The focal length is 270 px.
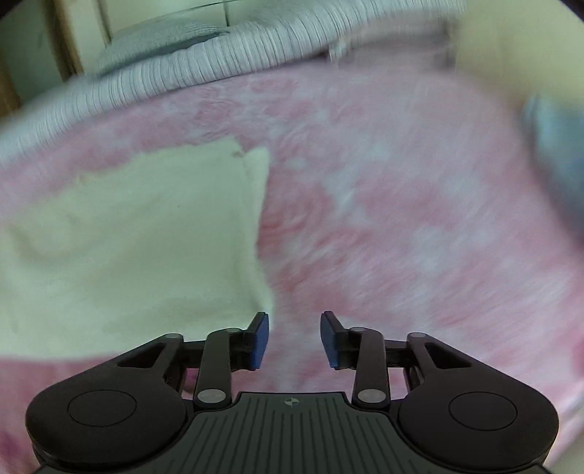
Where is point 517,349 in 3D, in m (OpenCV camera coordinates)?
(0.197, 0.083, 0.166)

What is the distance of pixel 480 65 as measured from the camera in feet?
1.711

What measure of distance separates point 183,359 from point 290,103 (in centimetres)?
53.8

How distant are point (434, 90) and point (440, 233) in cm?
50.9

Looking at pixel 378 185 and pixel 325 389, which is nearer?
pixel 325 389

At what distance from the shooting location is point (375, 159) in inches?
13.79

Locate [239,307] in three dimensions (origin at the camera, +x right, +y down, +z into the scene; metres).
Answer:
(-0.045, 0.046, 0.226)

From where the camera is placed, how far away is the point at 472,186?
0.299m

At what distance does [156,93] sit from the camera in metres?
0.551

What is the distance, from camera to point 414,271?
23.1 cm

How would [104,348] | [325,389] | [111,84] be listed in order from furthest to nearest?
1. [111,84]
2. [104,348]
3. [325,389]

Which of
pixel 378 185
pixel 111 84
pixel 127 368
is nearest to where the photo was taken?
pixel 127 368

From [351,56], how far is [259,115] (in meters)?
0.390

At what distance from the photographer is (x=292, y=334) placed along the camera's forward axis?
8.12 inches

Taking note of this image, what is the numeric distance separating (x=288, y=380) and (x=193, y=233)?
0.625ft

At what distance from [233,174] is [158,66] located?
0.486 m

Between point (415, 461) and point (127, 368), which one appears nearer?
point (415, 461)

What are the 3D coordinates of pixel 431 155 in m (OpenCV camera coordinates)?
(0.209, -0.147, 0.351)

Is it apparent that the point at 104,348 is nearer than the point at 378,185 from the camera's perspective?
Yes

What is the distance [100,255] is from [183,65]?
537 mm

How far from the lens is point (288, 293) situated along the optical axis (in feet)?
0.759

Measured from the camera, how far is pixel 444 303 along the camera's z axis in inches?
8.10

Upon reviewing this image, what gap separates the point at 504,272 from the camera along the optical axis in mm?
214
